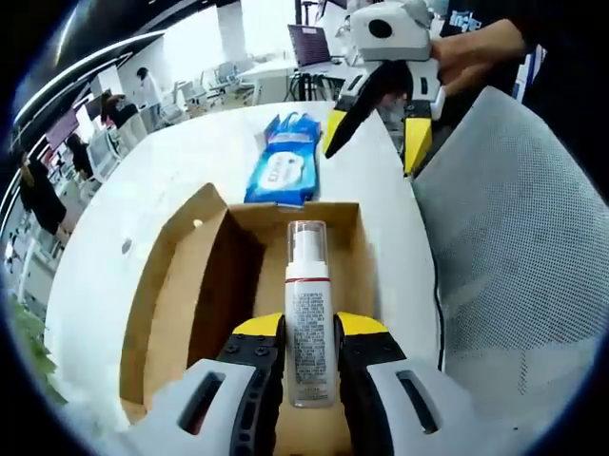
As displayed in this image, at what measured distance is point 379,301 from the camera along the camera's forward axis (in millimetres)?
234

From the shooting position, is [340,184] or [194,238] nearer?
[194,238]

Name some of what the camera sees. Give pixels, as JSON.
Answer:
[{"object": "clear pump bottle", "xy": [308, 286]}, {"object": "open cardboard shoe box", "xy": [180, 286]}, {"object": "grey mesh chair", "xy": [514, 246]}]

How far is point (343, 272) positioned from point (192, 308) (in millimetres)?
187

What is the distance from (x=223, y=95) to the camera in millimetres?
3264

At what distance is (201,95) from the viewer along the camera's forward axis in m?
3.053

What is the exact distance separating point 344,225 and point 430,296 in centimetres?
15.8

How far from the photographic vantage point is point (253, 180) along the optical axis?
33.8 cm

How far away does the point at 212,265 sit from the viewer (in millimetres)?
187

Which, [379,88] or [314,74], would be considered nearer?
[379,88]

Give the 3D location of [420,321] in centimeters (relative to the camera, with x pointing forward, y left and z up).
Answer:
(21.1, -14.0, -12.3)

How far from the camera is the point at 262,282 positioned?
25.7 centimetres

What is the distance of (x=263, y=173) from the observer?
352mm

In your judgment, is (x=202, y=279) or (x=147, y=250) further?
(x=147, y=250)

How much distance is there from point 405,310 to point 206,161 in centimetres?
54.2

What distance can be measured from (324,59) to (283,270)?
1053mm

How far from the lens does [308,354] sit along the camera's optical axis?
0.092 metres

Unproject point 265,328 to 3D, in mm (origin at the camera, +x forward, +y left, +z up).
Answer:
(91, 24, -52)
